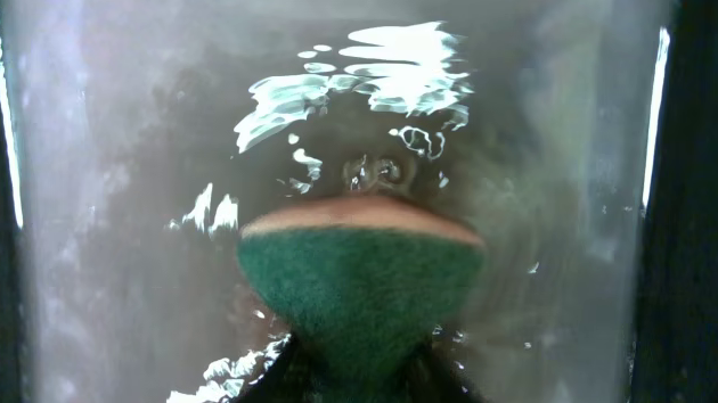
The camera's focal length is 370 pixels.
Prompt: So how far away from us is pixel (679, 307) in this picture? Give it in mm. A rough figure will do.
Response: Looks like 89mm.

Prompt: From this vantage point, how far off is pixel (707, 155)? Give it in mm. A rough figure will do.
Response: Somewhere near 83mm.

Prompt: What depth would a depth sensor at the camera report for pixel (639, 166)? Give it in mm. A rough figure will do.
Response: The camera is 97mm from pixel (639, 166).

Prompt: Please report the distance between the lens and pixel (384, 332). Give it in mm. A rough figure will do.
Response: Depth: 78mm.

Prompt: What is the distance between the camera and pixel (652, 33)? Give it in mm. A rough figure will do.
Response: Looks like 92mm.

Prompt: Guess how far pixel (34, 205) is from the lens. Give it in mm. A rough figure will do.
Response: I'd say 103mm.

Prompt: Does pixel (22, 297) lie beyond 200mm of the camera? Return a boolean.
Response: False

